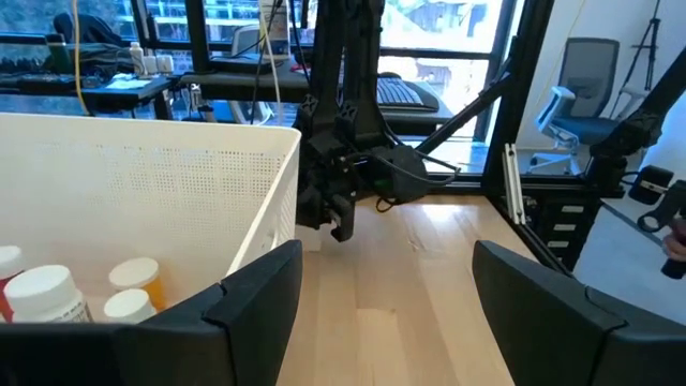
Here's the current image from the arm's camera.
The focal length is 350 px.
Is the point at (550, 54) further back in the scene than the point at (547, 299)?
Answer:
Yes.
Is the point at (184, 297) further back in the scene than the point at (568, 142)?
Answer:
No.
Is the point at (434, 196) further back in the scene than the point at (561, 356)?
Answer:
Yes.
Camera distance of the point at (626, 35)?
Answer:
121.2 inches.
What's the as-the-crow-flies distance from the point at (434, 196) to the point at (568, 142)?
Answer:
103.4 inches.
